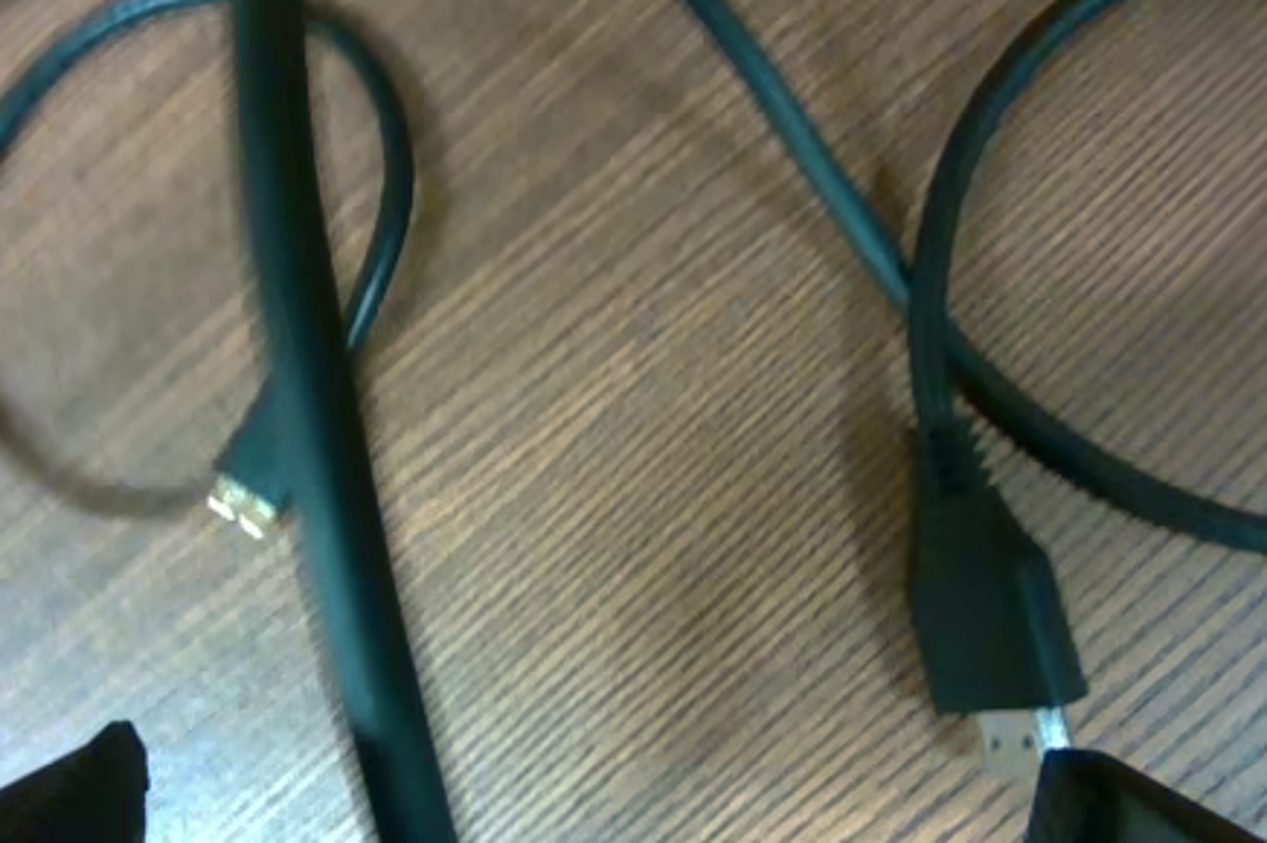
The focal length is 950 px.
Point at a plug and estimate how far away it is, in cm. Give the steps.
Position in the image: (1001, 664)
Endpoints: (912, 622), (1052, 581)
Apparent size = sqrt((1052 - 912)^2 + (622 - 581)^2) = 146 px
True size ≈ 2.0 cm
Distance = focal length * true size / apparent size = 950 * 2.0 / 146 = 13.0 cm
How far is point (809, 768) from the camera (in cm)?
14.5
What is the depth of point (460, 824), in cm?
15.5
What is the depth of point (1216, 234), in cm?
14.4
